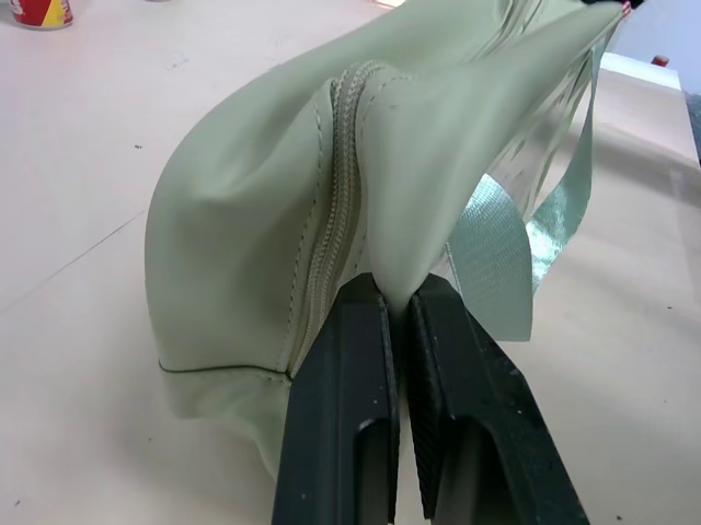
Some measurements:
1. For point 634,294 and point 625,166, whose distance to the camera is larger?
point 625,166
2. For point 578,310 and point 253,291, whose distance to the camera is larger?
point 578,310
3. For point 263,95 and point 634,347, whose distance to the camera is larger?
point 634,347
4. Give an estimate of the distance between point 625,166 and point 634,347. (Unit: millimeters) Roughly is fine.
243
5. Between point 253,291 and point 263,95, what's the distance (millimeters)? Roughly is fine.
50
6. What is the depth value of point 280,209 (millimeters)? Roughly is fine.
98
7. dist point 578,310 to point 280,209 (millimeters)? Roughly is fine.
243
